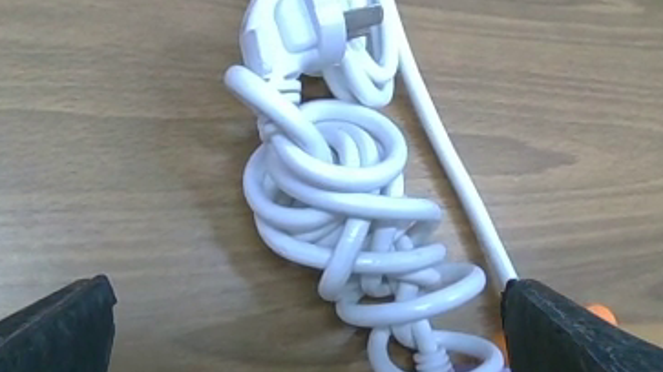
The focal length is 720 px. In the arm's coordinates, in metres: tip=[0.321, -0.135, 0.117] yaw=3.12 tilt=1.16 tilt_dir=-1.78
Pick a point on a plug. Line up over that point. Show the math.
Plug: at (300, 22)
Where the gripper would land: (198, 329)
Offset right in the image ≈ 0.014 m
Offset up in the image ≈ 0.088 m
Image right, in the arm's axes = (cos(yaw), sin(yaw)) = (cos(3.12), sin(3.12)) = (-1.000, 0.022)
Image up, in the arm's axes = (-sin(yaw), cos(yaw)) = (-0.022, -1.000)
Move = offset right × image right + offset up × image up = 0.014 × (-1.000, 0.022) + 0.088 × (-0.022, -1.000) = (-0.016, -0.088) m
Target = tip + move = (0.321, -0.135) + (-0.016, -0.088) = (0.305, -0.223) m
Distance to move = √((-0.016)² + (-0.088)²) = 0.089 m
Already lined up (within 0.02 m)? 0.089 ≥ 0.02, so no
